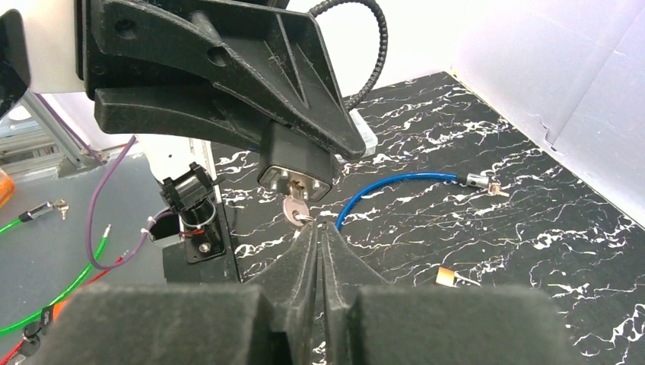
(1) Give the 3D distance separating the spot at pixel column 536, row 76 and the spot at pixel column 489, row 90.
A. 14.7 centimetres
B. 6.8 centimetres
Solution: A. 14.7 centimetres
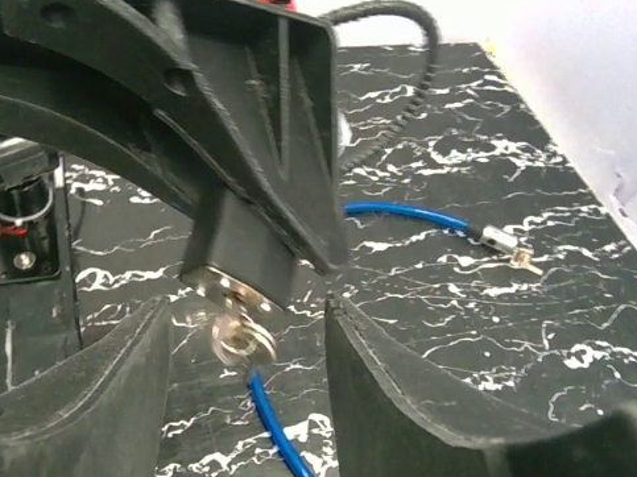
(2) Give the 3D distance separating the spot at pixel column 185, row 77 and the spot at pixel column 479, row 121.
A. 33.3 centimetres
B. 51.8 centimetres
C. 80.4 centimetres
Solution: C. 80.4 centimetres
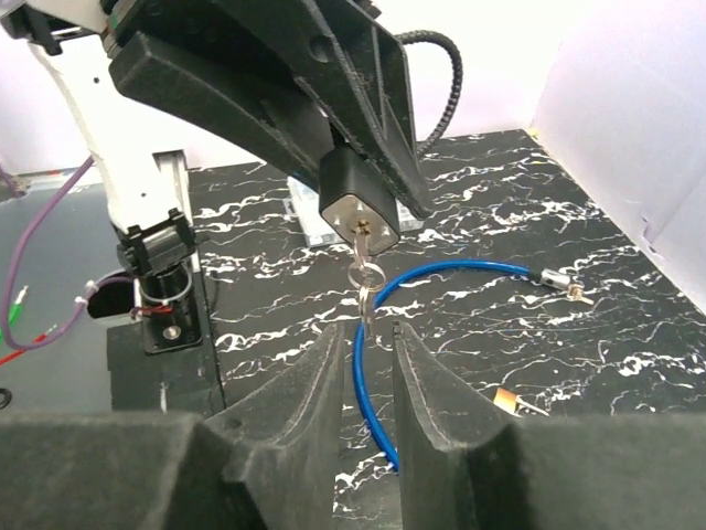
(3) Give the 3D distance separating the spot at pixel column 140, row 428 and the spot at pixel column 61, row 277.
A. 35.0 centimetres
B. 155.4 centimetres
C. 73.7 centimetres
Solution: C. 73.7 centimetres
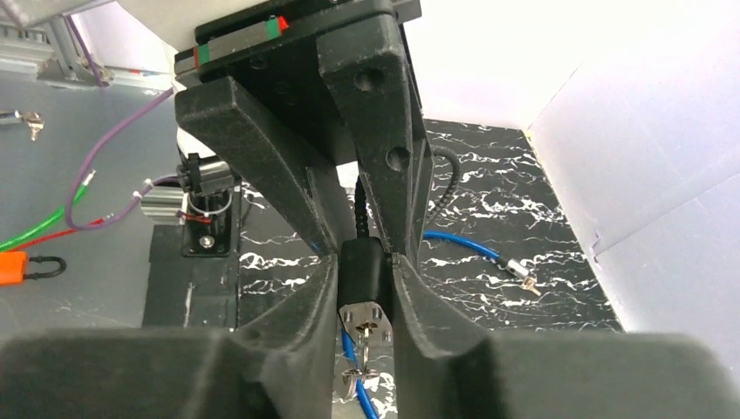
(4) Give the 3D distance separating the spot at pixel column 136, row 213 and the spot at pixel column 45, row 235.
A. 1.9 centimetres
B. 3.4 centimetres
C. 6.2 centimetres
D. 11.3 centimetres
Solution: D. 11.3 centimetres
